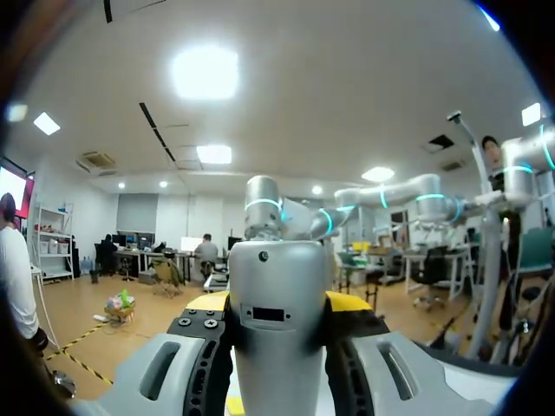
> Camera-to-surface at (419, 212) range, in m? Format: JSON
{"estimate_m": 0.56}
> Tell me which of the surface at (279, 176) and the surface at (335, 311) sits nearer to the lens. Format: JSON
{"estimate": "surface at (335, 311)"}
> How far back from the lens is the surface at (402, 304), in m? Format: JSON
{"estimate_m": 2.13}
